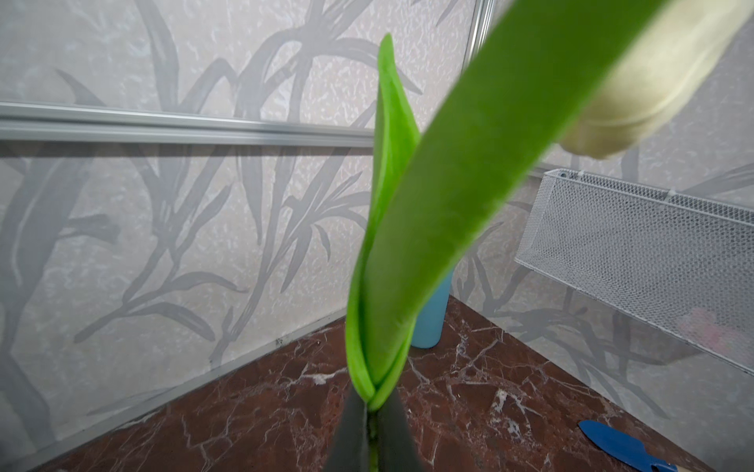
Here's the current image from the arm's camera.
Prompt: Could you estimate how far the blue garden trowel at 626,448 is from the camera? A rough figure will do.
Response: It's 44 cm away.

